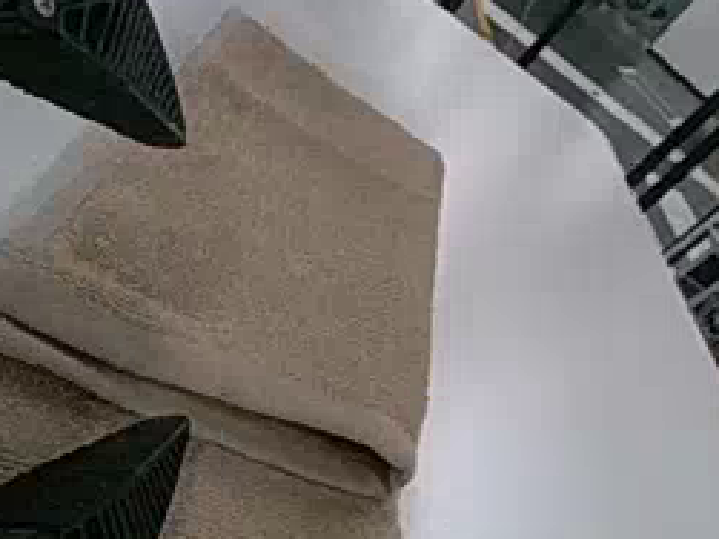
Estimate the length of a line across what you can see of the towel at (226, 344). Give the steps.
True size ≈ 16.6 cm
Edges: (36, 215), (413, 471)
Apparent size = sqrt((413 - 36)^2 + (471 - 215)^2) = 456 px
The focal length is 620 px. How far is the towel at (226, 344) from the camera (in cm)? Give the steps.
Distance from the camera = focal length * true size / apparent size = 620 * 16.6 / 456 = 22.6 cm
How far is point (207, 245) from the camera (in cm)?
26.7
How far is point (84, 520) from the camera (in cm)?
13.5
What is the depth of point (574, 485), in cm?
33.1
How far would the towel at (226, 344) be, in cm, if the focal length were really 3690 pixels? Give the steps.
Distance from the camera = focal length * true size / apparent size = 3690 * 16.6 / 456 = 134.3 cm
